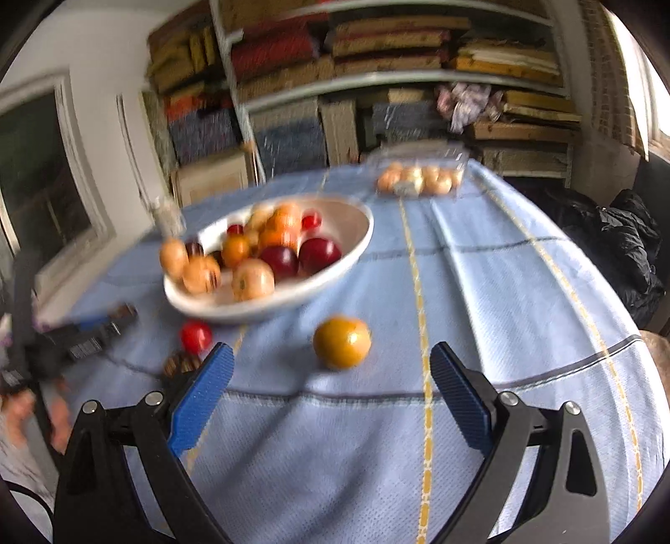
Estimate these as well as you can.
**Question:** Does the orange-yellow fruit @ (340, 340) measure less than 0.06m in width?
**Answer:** yes

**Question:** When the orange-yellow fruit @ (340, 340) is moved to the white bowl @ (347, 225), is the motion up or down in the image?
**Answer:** up

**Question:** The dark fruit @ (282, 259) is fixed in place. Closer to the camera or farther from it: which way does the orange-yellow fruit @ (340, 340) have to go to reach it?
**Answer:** farther

